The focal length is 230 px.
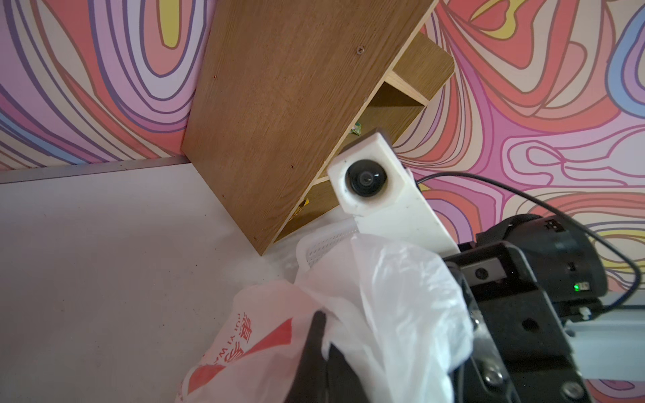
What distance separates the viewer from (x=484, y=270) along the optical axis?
118 millimetres

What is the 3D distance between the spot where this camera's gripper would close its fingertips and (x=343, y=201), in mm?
57

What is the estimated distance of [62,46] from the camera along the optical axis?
257 mm

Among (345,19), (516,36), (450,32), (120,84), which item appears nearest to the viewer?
(345,19)

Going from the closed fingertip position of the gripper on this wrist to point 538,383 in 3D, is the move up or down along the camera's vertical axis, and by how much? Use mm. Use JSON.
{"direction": "down", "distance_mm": 24}

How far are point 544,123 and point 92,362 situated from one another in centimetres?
78.2

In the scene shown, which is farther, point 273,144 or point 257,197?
point 257,197

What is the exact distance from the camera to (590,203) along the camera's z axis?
0.458 metres

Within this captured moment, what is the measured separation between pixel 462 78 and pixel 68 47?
68.2 cm

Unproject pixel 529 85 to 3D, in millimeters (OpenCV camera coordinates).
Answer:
(427, -220, 470)

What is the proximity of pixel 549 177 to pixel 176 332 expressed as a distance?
2.346ft

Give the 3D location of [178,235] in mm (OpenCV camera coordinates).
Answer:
(-219, 52, 337)

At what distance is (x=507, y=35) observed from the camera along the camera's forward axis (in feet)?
1.551

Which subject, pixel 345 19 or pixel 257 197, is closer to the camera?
pixel 345 19

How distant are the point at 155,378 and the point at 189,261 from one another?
129 mm

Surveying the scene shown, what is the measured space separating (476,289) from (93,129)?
0.487 m

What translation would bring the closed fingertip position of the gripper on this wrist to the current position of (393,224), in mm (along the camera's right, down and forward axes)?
(39, -38, 31)

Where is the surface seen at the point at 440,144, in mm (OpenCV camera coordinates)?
(298, -129, 578)

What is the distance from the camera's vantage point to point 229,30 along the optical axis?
0.320 m

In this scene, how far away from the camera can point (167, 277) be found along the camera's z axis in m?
0.294

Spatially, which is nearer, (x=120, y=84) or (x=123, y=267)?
(x=123, y=267)

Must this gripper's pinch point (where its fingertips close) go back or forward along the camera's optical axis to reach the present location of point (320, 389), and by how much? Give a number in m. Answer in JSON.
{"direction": "back", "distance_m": 0.036}

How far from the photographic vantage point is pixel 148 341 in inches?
9.64

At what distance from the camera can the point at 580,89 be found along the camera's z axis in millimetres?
433

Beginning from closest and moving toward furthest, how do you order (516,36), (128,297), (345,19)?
1. (345,19)
2. (128,297)
3. (516,36)

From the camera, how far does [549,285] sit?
154 mm

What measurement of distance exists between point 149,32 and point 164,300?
32.9 centimetres
